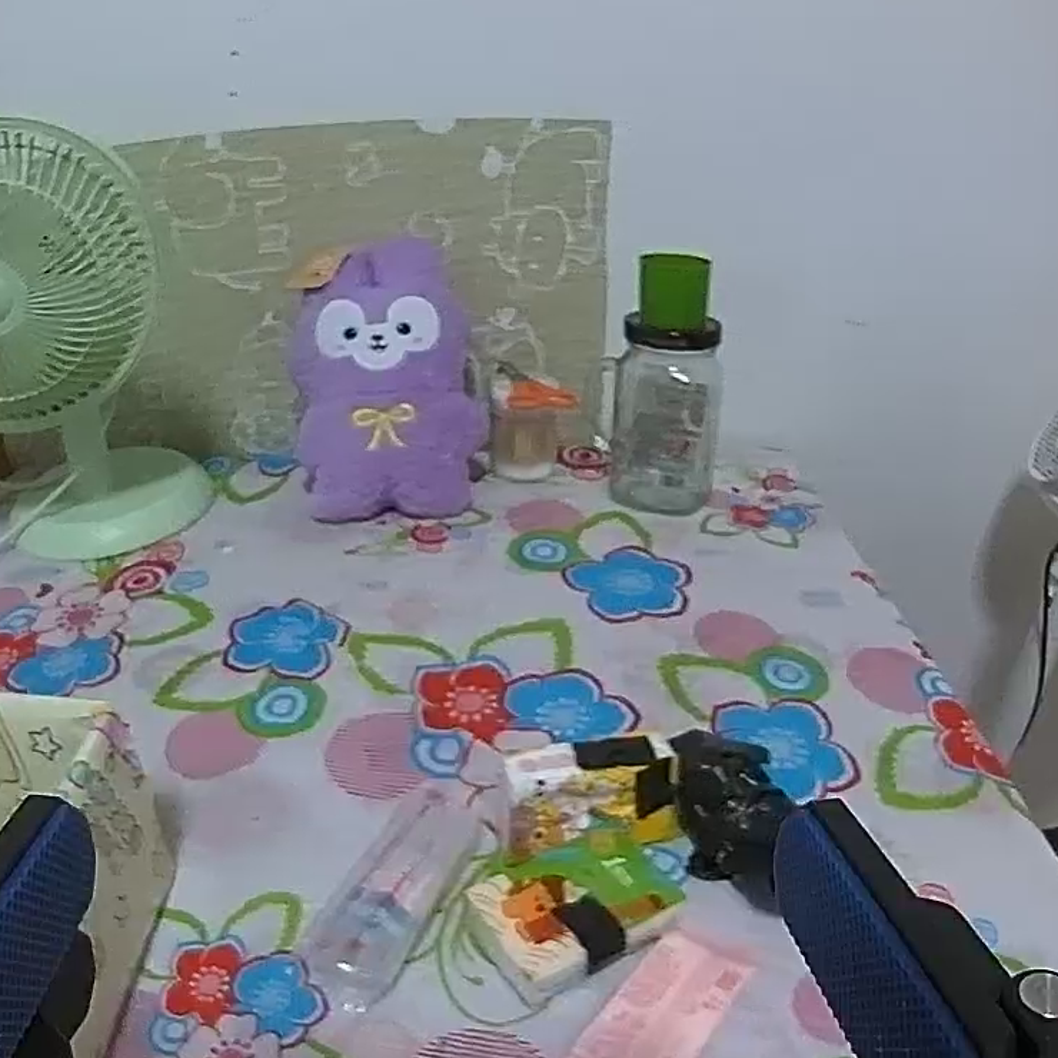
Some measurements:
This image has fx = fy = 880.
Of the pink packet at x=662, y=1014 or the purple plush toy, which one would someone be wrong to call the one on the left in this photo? The pink packet.
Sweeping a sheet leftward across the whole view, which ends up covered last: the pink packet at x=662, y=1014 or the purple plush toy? The purple plush toy.
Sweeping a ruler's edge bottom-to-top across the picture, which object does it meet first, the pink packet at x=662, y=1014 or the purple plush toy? The pink packet.
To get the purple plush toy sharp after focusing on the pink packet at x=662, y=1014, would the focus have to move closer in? No.
